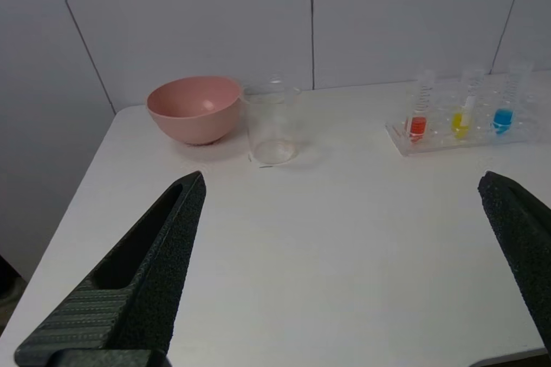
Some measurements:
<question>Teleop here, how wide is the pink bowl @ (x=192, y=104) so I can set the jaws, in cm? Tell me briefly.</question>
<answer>The physical width of the pink bowl @ (x=192, y=104) comes out to 13.8 cm.</answer>
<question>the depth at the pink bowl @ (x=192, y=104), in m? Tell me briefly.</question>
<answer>Looking through the camera, the pink bowl @ (x=192, y=104) is about 0.608 m away.</answer>
